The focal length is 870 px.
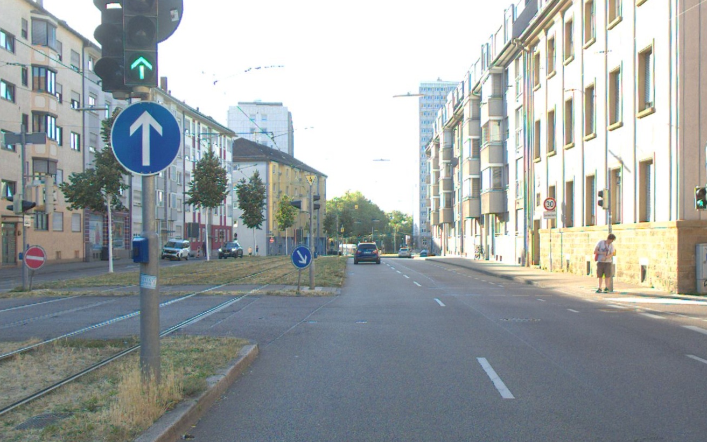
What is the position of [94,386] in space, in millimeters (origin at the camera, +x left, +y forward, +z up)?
(2550, 8611, -1557)

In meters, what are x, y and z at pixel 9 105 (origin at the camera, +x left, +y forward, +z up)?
(20.13, 51.79, 6.47)

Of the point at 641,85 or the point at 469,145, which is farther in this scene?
the point at 469,145

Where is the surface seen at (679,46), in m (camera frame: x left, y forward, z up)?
(-9.49, 25.11, 4.83)

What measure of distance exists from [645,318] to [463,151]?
57063mm

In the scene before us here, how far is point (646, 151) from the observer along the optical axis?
2790cm

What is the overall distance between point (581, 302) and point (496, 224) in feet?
113

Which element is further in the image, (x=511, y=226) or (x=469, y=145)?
(x=469, y=145)

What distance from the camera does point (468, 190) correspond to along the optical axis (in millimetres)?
63382

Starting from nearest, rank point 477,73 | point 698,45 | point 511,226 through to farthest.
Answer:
point 698,45
point 511,226
point 477,73

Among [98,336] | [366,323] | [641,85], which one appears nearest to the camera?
[98,336]

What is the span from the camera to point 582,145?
35384 millimetres

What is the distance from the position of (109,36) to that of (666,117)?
21.8 metres

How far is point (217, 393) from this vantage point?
7994mm

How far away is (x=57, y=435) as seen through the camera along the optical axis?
6.47 meters

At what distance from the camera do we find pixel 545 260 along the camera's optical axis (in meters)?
41.8

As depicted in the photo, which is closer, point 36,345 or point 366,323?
point 36,345

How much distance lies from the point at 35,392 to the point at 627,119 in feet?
81.8

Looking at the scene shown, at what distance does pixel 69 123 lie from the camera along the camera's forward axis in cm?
6175

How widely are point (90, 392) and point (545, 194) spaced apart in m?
36.0

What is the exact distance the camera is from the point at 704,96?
24.9m

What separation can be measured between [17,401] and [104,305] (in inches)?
493

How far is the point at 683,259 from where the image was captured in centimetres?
2485
